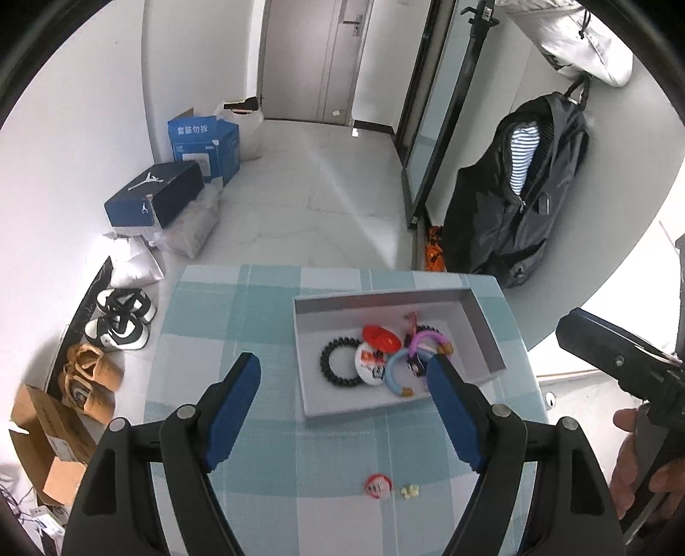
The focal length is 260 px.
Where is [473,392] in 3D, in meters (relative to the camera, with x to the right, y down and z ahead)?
(0.047, 0.036, 0.082)

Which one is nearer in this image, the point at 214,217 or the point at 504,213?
the point at 504,213

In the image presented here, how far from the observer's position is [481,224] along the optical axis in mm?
437

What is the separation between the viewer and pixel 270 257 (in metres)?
0.907

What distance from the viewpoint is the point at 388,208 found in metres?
1.214

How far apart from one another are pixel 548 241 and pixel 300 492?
0.582 meters

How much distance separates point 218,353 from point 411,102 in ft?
6.814

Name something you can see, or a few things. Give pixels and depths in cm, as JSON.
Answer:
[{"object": "grey tray", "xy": [480, 316], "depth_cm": 23.9}]

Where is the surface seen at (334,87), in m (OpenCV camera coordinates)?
(-0.067, -1.729, 1.744)

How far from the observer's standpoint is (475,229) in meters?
0.451

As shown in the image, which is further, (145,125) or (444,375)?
(145,125)

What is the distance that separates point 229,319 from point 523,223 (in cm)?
48.7

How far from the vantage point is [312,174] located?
133.0 cm

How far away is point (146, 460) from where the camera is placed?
5.3cm

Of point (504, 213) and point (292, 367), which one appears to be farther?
point (504, 213)

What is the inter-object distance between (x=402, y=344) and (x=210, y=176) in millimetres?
1239

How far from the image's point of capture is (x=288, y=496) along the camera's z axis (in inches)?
6.58

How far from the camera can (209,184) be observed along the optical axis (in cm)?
95.1
